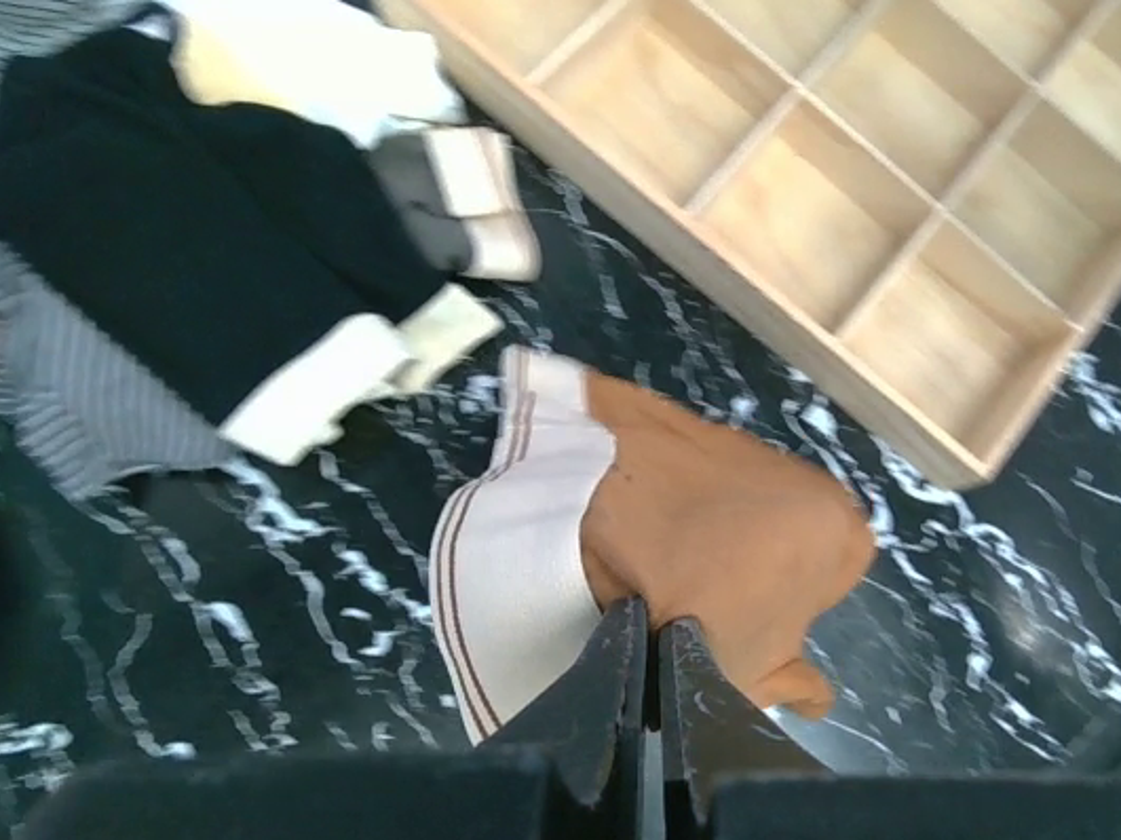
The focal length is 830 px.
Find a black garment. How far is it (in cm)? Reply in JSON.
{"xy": [214, 233], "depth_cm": 40.3}
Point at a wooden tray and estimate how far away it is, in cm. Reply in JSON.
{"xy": [923, 191], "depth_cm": 47.8}
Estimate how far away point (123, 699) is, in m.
0.42
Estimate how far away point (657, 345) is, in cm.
49.0
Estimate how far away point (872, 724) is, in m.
0.48
